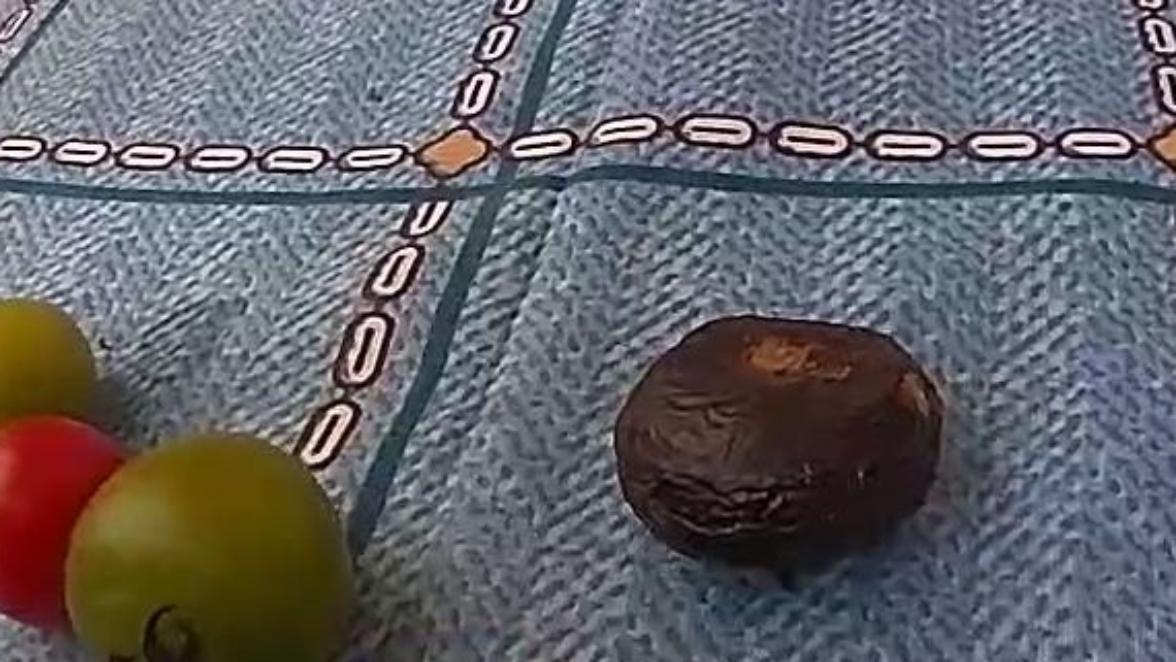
(1) To get the round green tomato seen at <211, 578> over to the dark fruit seen at <782, 448>, would it have to go right or left in the image?
Solution: right
(2) To drag the dark fruit seen at <782, 448> across to the round green tomato seen at <211, 578>, does it go up or down in the image?
Solution: down
(3) With an aperture of 50 mm, is the gripper wide enough for the dark fruit seen at <782, 448>? Yes or no?
Solution: Yes.
